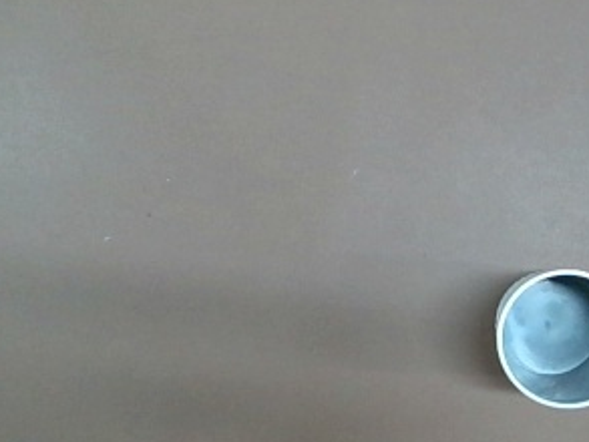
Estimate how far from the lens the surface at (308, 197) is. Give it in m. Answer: ~0.555m
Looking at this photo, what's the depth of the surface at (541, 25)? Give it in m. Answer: ~0.524m
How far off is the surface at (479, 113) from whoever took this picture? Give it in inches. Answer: ~20.9in
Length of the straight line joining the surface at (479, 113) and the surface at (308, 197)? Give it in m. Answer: ~0.132m
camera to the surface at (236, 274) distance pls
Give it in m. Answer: ~0.564m
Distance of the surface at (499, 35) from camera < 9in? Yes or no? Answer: no
